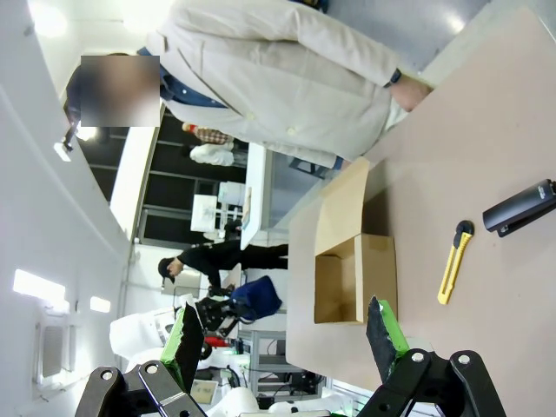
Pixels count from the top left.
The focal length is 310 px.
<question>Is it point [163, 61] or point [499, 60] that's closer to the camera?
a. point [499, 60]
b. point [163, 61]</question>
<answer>a</answer>
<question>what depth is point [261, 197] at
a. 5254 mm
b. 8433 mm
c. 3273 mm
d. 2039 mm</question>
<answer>d</answer>
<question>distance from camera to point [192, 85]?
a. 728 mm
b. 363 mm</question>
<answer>a</answer>
